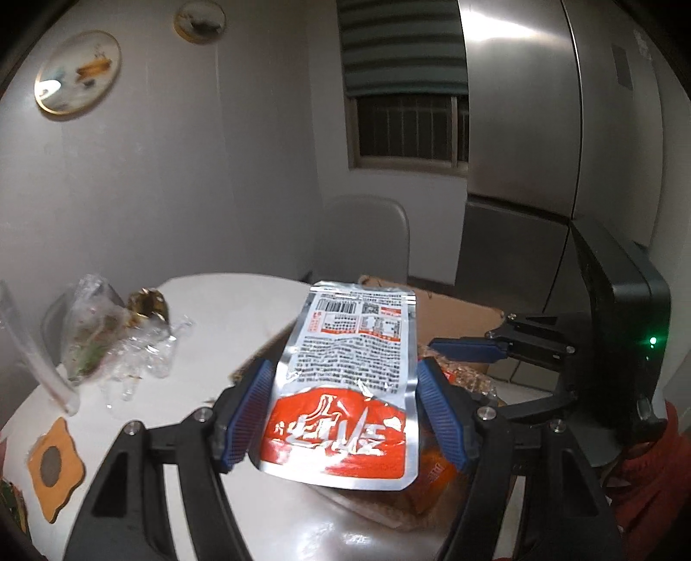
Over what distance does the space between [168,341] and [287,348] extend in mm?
462

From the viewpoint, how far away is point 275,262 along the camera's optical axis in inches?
67.55

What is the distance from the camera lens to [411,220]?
1.772m

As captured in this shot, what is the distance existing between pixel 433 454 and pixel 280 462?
13.3cm

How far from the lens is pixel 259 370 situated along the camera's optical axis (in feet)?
0.321

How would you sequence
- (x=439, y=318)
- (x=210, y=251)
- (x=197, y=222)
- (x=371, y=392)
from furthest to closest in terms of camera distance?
(x=210, y=251)
(x=197, y=222)
(x=439, y=318)
(x=371, y=392)

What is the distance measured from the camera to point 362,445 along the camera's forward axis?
9.1 cm

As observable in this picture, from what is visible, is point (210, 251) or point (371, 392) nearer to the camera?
point (371, 392)

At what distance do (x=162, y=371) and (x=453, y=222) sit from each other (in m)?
1.750

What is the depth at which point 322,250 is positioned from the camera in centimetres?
116.6

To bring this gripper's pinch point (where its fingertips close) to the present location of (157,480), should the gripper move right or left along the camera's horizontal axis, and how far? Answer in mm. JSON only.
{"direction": "left", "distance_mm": 61}

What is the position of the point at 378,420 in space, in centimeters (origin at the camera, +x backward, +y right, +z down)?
(-9.8, 1.4, 5.2)

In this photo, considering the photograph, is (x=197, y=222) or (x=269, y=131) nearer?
(x=197, y=222)

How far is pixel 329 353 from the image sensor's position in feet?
0.406

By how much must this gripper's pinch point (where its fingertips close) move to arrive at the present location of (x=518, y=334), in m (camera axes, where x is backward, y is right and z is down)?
(-0.022, 0.121, -0.005)

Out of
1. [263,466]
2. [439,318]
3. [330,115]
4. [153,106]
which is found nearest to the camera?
[263,466]

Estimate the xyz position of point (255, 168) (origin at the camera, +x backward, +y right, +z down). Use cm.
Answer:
(-133.9, -50.5, -70.4)

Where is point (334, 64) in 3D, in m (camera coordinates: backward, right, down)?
(-1.297, -0.063, -1.535)

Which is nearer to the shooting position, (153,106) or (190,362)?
(190,362)

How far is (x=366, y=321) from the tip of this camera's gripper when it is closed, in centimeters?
2.5

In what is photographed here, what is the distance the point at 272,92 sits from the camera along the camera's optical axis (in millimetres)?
1218

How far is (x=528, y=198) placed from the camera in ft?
2.343

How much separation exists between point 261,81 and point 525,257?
5.315 feet

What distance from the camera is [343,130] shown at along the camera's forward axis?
1.582 meters

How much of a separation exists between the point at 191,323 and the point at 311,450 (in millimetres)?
524

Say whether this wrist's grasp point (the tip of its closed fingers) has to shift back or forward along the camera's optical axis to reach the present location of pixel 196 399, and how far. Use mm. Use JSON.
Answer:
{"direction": "forward", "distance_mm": 215}

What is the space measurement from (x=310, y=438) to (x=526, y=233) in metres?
0.992
